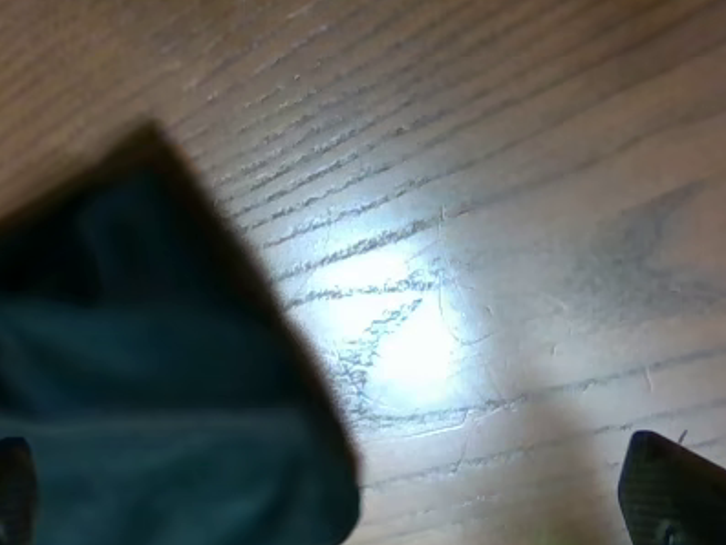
Give me the depth of the point at column 363, row 326. In centimeters, please. Leave out the unit.
18.3
How far into the scene is the point at column 545, row 185, counting from the camera (centimeters)? Leave out the unit.
15.9
Does the point at column 587, row 390 lie beyond 30 centimetres of the camera?
Nope.
farther from camera: the point at column 156, row 514 or the point at column 282, row 355?
point at column 156, row 514
Give me the range from the camera to the point at column 683, row 417. In centimeters, please. Leave out the unit.
19.3
Work out how far the point at column 633, row 320 is from the camera's viewpoint. In centimeters, please. Leave out the unit.
17.7
how far is it the point at column 545, row 185 to the point at column 156, row 514
In centimeters, please. Leave out the unit.
18.3
